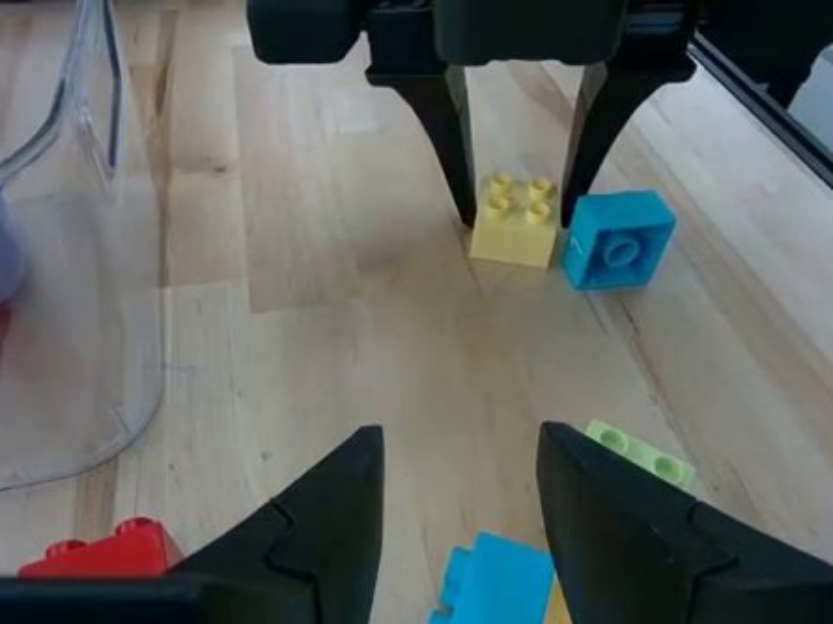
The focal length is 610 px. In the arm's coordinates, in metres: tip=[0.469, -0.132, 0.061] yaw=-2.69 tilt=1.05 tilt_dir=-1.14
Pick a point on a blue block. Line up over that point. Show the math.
Blue block: at (622, 223)
Where the gripper would land: (438, 584)
Gap right in the picture ~ 0.068 m
Gap up in the picture ~ 0.117 m
Picture right, in the arm's axes = (cos(yaw), sin(yaw)) = (cos(-2.69), sin(-2.69)) = (-0.900, -0.436)
Picture up, in the arm's axes = (-sin(yaw), cos(yaw)) = (0.436, -0.900)
Move = gap right * picture right + gap up * picture up = 0.068 * (-0.900, -0.436) + 0.117 * (0.436, -0.900) = (-0.010, -0.135) m
Goal = tip + move = (0.469, -0.132) + (-0.010, -0.135) = (0.459, -0.267) m
Length of the move = sqrt((-0.010)**2 + (-0.135)**2) = 0.135 m
Already lined up (within 0.02 m)? 0.135 >= 0.02, so no
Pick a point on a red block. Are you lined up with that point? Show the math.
Red block: at (137, 552)
Where the gripper would land: (438, 584)
Gap right in the picture ~ -0.072 m
Gap up in the picture ~ -0.004 m
Picture right, in the arm's axes = (cos(yaw), sin(yaw)) = (cos(-2.69), sin(-2.69)) = (-0.900, -0.436)
Picture up, in the arm's axes = (-sin(yaw), cos(yaw)) = (0.436, -0.900)
Move = gap right * picture right + gap up * picture up = -0.072 * (-0.900, -0.436) + (-0.004) * (0.436, -0.900) = (0.063, 0.035) m
Goal = tip + move = (0.469, -0.132) + (0.063, 0.035) = (0.532, -0.097) m
Length of the move = sqrt(0.063**2 + 0.035**2) = 0.072 m
Lined up (within 0.02 m)? 0.072 >= 0.02, so no
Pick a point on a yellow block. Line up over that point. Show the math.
Yellow block: at (514, 232)
Where the gripper would land: (438, 584)
Gap right in the picture ~ 0.032 m
Gap up in the picture ~ 0.128 m
Picture right, in the arm's axes = (cos(yaw), sin(yaw)) = (cos(-2.69), sin(-2.69)) = (-0.900, -0.436)
Picture up, in the arm's axes = (-sin(yaw), cos(yaw)) = (0.436, -0.900)
Move = gap right * picture right + gap up * picture up = 0.032 * (-0.900, -0.436) + 0.128 * (0.436, -0.900) = (0.027, -0.129) m
Goal = tip + move = (0.469, -0.132) + (0.027, -0.129) = (0.496, -0.261) m
Length of the move = sqrt(0.027**2 + (-0.129)**2) = 0.132 m
Already lined up (within 0.02 m)? 0.132 >= 0.02, so no
